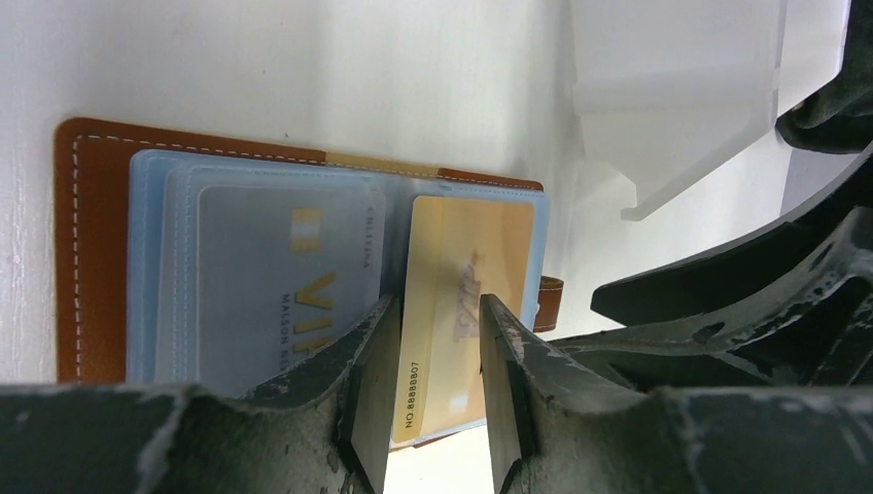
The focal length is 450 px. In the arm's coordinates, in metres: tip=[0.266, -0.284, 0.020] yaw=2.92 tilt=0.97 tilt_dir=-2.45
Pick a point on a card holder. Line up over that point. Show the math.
Card holder: at (93, 257)
Spot straight below the gripper: (437, 303)
Error right in the picture ≈ -0.089 m
Error up in the picture ≈ 0.025 m
Picture right, in the arm's axes = (cos(yaw), sin(yaw)) = (cos(2.92), sin(2.92)) = (-0.976, 0.220)
Picture up, in the arm's axes = (-sin(yaw), cos(yaw)) = (-0.220, -0.976)
Move = error right * picture right + error up * picture up = -0.089 * (-0.976, 0.220) + 0.025 * (-0.220, -0.976) = (0.081, -0.044) m
New position = tip + move = (0.266, -0.284) + (0.081, -0.044) = (0.347, -0.328) m
Length of the move = sqrt(0.081^2 + (-0.044)^2) = 0.092 m
Lined up to begin with (within 0.02 m)? 0.092 >= 0.02, so no
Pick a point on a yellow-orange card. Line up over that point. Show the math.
Yellow-orange card: at (468, 247)
Spot straight below the gripper: (437, 303)
Error right in the picture ≈ 0.013 m
Error up in the picture ≈ 0.017 m
Picture right, in the arm's axes = (cos(yaw), sin(yaw)) = (cos(2.92), sin(2.92)) = (-0.976, 0.220)
Picture up, in the arm's axes = (-sin(yaw), cos(yaw)) = (-0.220, -0.976)
Move = error right * picture right + error up * picture up = 0.013 * (-0.976, 0.220) + 0.017 * (-0.220, -0.976) = (-0.016, -0.014) m
New position = tip + move = (0.266, -0.284) + (-0.016, -0.014) = (0.250, -0.298) m
Length of the move = sqrt((-0.016)^2 + (-0.014)^2) = 0.021 m
Lined up to begin with (within 0.02 m)? 0.021 >= 0.02, so no
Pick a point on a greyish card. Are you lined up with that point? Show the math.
Greyish card: at (278, 278)
Spot straight below the gripper: (437, 303)
Error right in the picture ≈ -0.052 m
Error up in the picture ≈ 0.016 m
Picture right, in the arm's axes = (cos(yaw), sin(yaw)) = (cos(2.92), sin(2.92)) = (-0.976, 0.220)
Picture up, in the arm's axes = (-sin(yaw), cos(yaw)) = (-0.220, -0.976)
Move = error right * picture right + error up * picture up = -0.052 * (-0.976, 0.220) + 0.016 * (-0.220, -0.976) = (0.047, -0.027) m
New position = tip + move = (0.266, -0.284) + (0.047, -0.027) = (0.313, -0.311) m
Length of the move = sqrt(0.047^2 + (-0.027)^2) = 0.054 m
Lined up (within 0.02 m)? 0.054 >= 0.02, so no
